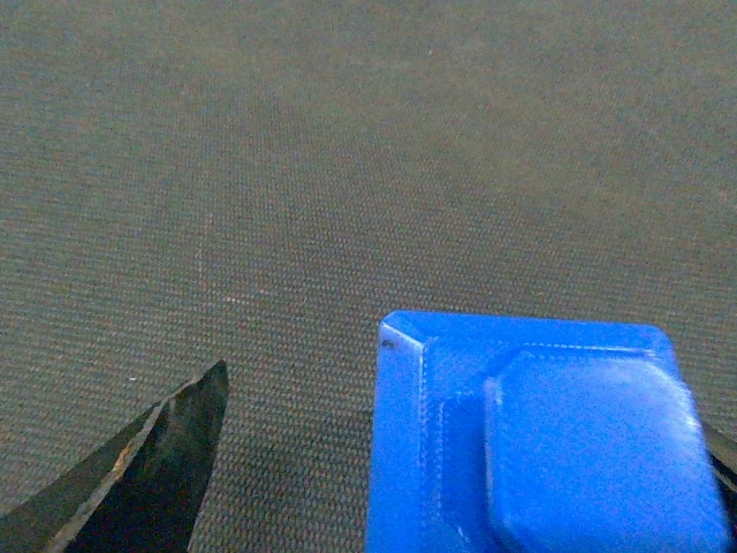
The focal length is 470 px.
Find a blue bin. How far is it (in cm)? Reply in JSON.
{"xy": [531, 434], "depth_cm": 5.6}
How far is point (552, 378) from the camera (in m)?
0.060
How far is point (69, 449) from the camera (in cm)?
12.3
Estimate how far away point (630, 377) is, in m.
0.063
